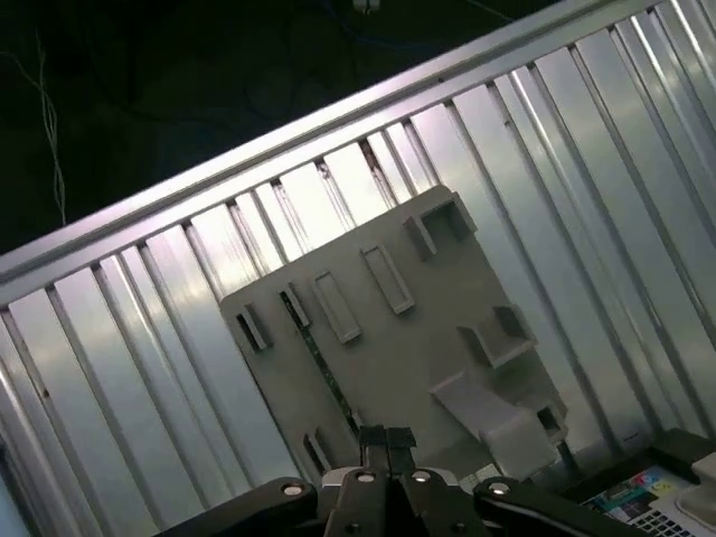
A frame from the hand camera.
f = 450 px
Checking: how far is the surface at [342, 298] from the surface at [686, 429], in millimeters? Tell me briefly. I'd say 307 millimeters.
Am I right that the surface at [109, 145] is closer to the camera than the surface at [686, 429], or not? no
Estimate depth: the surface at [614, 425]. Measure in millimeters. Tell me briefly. The camera is 364 millimeters from the surface at [614, 425].
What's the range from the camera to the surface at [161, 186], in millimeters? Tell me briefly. 356 millimeters from the camera.
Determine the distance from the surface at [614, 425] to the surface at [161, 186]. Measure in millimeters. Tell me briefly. Estimated: 420 millimeters.
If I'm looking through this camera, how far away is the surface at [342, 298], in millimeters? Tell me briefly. Somewhere near 343 millimeters.
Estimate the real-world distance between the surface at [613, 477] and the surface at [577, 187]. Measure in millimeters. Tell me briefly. That's roughly 234 millimeters.
